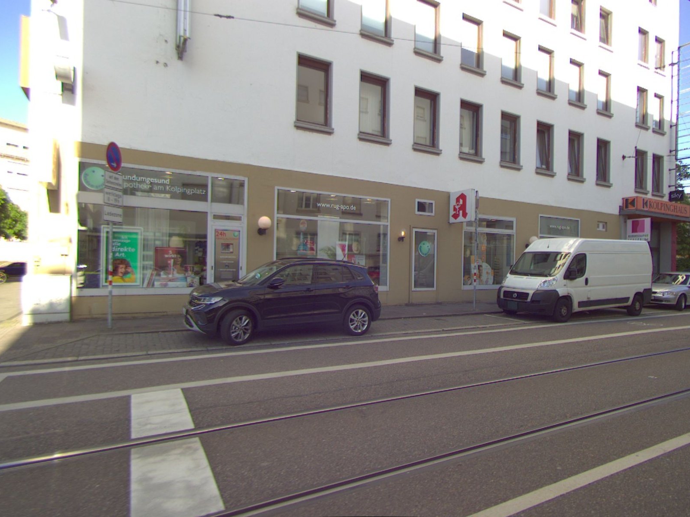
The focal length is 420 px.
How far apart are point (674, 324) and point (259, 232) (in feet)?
36.8

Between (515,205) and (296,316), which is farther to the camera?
(515,205)

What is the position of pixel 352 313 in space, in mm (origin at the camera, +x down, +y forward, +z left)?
(1138, 9146, -173)

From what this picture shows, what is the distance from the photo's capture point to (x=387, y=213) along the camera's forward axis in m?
14.0

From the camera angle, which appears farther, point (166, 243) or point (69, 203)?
point (166, 243)

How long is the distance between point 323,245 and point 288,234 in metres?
1.18

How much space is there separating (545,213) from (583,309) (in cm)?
551

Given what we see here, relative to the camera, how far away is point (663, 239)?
2224 centimetres

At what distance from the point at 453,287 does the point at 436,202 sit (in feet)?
10.0

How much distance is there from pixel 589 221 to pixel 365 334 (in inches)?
595

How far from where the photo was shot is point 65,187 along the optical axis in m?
10.1

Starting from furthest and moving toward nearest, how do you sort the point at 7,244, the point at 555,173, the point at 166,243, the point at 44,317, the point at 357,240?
the point at 7,244, the point at 555,173, the point at 357,240, the point at 166,243, the point at 44,317

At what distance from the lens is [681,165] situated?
86.3 feet

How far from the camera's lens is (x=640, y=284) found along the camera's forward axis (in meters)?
14.0

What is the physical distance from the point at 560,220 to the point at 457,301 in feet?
24.3

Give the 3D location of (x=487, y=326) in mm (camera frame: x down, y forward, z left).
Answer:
(1590, 10128, -3493)

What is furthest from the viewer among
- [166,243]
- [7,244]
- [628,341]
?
[7,244]

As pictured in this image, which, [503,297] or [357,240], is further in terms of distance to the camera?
[357,240]

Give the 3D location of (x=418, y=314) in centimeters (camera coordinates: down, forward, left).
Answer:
(150, 1174, -206)

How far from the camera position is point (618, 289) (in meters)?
13.2

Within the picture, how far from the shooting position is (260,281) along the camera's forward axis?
8341 millimetres

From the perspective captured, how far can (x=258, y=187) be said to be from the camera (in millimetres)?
12017

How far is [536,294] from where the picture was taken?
1166 centimetres
